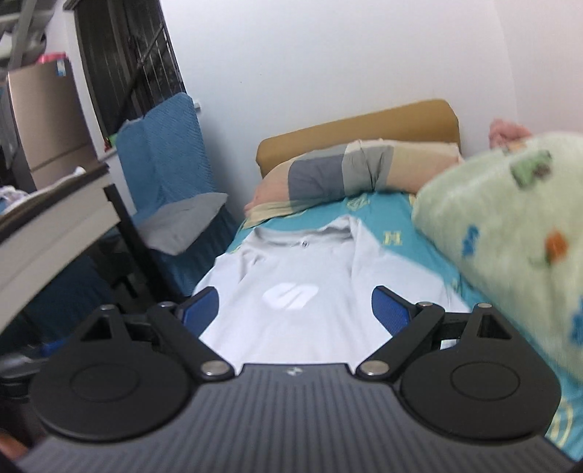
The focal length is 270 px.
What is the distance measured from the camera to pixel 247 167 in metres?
1.264

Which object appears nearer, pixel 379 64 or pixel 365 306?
pixel 365 306

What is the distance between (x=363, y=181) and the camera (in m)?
0.719

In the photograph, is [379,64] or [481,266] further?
[379,64]

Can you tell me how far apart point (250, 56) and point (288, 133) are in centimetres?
40.0

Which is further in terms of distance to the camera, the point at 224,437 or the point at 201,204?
the point at 201,204

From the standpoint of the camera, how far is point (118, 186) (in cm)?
157.8

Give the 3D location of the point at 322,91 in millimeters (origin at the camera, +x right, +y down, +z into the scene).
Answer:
(125, -593, 1003)

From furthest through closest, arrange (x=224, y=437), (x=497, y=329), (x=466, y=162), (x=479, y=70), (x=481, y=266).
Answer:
1. (x=479, y=70)
2. (x=466, y=162)
3. (x=481, y=266)
4. (x=497, y=329)
5. (x=224, y=437)

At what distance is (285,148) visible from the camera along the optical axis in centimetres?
103.1

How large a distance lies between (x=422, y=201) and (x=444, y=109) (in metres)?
0.679

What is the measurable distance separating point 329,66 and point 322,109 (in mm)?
192

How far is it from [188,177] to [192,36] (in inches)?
27.99

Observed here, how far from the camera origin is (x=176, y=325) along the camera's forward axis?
0.076 m

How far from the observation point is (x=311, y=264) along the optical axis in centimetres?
53.0

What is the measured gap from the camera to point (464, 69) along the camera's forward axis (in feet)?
2.559

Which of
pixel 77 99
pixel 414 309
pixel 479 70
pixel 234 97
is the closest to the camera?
pixel 414 309

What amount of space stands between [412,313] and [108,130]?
2.049 metres

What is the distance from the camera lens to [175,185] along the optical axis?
3.893 feet

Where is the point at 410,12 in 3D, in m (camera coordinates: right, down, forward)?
(0.471, -0.883, 0.721)

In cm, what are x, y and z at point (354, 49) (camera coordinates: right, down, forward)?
(24.7, -74.1, 87.8)

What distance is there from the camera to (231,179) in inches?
52.08

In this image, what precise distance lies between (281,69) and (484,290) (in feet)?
3.546
